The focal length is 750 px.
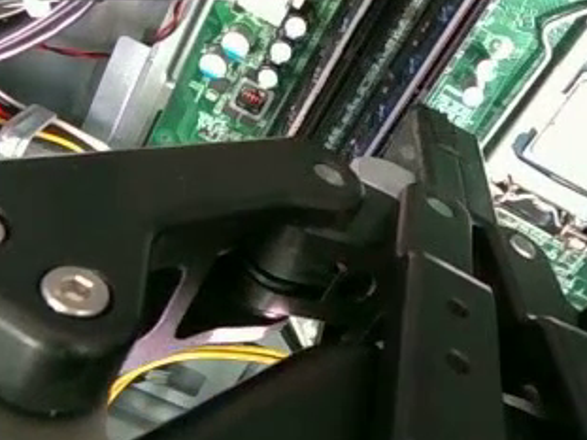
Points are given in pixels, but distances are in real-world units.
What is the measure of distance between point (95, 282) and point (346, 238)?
4.5cm

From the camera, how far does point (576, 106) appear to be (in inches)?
8.49

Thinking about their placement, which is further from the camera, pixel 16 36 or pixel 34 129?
pixel 34 129

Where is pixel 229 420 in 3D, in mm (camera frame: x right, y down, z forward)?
(-6, 19, 74)

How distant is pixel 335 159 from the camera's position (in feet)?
0.401

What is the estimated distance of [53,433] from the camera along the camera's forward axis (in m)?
0.076

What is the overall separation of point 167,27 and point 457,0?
91 mm

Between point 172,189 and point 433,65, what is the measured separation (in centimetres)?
13.4

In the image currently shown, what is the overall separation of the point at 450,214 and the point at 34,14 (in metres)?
0.107

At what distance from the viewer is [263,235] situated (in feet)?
0.364

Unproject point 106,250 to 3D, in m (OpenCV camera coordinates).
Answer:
(-0.020, 0.003, 0.084)

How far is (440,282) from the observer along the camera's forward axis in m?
0.097

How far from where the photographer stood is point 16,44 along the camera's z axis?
180 millimetres

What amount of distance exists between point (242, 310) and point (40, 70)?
0.171 m

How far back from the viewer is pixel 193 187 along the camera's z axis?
101 mm

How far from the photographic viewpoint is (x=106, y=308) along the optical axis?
77 mm

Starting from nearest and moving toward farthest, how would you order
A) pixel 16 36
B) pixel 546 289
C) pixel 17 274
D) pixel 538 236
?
pixel 17 274
pixel 546 289
pixel 16 36
pixel 538 236

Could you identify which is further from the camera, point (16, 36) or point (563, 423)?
point (16, 36)

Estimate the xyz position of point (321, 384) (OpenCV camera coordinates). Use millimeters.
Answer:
(3, 18, 83)

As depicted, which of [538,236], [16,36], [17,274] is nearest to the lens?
[17,274]

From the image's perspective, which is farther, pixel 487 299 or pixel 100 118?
pixel 100 118

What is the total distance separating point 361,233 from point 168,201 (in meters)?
0.034

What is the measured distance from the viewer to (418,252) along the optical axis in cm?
10.2
